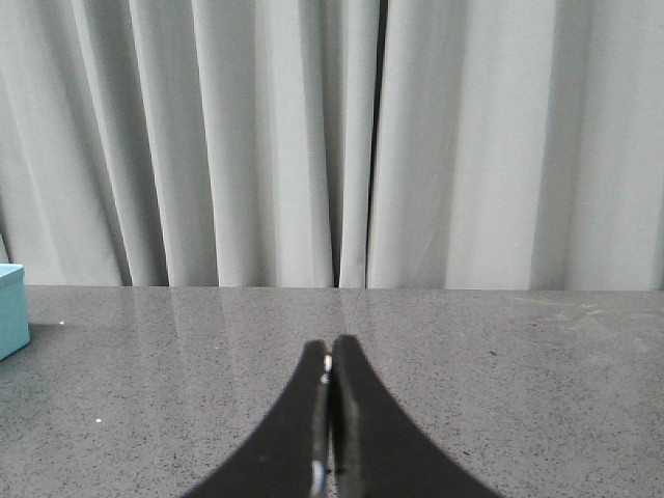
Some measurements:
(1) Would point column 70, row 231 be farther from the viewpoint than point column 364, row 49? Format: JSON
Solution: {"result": true}
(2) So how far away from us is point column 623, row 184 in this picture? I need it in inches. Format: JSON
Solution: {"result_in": 27.6}
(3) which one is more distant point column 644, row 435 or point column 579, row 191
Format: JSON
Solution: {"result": "point column 579, row 191"}
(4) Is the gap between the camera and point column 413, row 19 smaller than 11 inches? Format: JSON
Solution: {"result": false}
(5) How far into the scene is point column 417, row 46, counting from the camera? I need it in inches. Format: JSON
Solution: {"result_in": 26.3}
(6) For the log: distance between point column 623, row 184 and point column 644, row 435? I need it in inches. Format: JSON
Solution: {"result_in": 15.1}
